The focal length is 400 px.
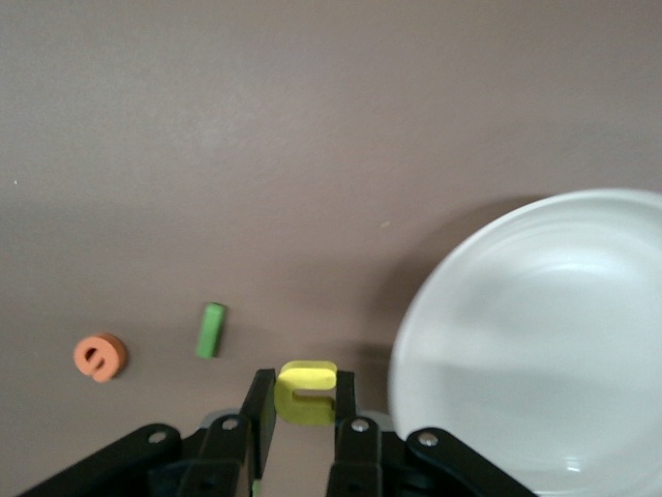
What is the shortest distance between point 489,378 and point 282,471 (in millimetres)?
134

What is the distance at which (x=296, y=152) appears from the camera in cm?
21.5

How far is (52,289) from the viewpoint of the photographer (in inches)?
9.02

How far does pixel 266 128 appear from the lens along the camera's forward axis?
214 mm

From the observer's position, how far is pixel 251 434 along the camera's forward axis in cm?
11.6

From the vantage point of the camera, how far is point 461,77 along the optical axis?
207 mm

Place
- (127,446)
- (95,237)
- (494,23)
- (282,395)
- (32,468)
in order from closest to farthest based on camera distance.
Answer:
(127,446) → (282,395) → (494,23) → (95,237) → (32,468)

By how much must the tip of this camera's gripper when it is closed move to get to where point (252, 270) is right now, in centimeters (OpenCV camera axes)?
(-3.4, -4.8, 6.0)

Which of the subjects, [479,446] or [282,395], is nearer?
[282,395]

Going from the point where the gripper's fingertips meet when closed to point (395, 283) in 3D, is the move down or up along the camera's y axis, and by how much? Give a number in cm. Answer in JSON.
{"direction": "up", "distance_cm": 4.2}

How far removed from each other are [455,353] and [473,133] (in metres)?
0.119

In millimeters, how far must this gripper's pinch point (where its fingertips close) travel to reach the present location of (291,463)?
102

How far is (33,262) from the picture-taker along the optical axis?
228 millimetres

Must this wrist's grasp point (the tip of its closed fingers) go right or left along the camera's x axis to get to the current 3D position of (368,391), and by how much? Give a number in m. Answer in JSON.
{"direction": "right", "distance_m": 0.031}

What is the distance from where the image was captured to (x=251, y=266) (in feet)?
0.733

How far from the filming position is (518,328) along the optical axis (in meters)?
0.217

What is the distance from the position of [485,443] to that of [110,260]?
0.237 meters

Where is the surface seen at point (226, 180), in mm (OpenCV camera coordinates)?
(-59, -38, 218)

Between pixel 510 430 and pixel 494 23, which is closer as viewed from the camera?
pixel 494 23

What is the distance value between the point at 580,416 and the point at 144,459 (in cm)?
22.7

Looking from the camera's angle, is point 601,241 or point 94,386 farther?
point 94,386

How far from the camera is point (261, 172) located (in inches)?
8.53

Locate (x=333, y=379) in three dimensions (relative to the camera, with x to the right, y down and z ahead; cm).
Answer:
(0.0, 4.9, 15.2)

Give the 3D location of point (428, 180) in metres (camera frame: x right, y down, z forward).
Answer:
(0.051, -0.037, 0.214)

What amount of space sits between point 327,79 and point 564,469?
25.4 cm

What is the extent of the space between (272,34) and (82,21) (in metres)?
0.102

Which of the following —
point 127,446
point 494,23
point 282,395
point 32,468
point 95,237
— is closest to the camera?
point 127,446
